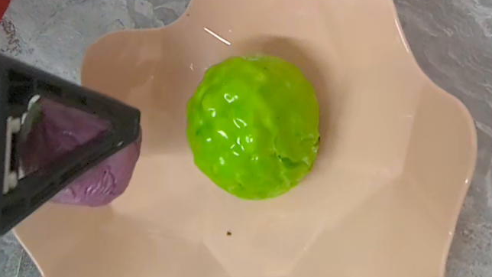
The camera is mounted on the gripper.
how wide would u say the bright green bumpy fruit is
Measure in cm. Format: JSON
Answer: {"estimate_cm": 7.1}
